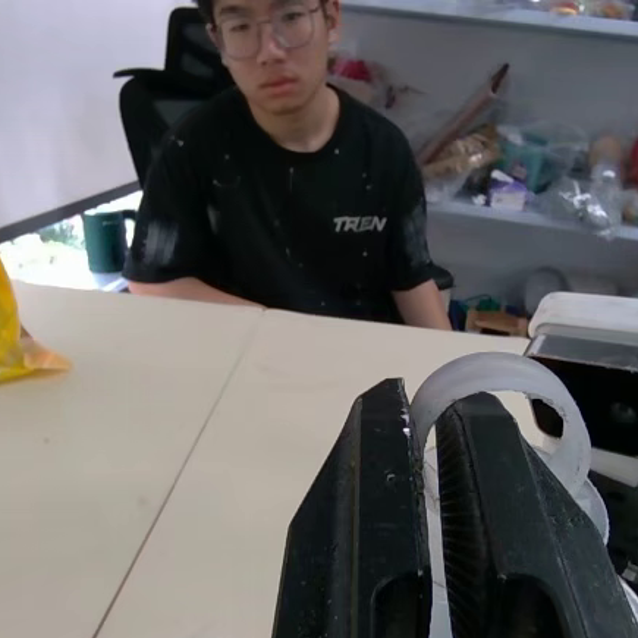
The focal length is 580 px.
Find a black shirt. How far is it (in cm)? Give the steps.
Pixel: (308, 233)
Opposite edges: (151, 170), (424, 222)
Apparent span = sqrt((424 - 151)**2 + (222 - 170)**2) = 278 px
Physical span ~ 44.9 cm
Depth = focal length * physical span / apparent span = 580 * 44.9 / 278 = 93.7 cm
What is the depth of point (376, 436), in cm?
7.6
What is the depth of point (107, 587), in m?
0.34
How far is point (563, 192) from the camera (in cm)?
145.9
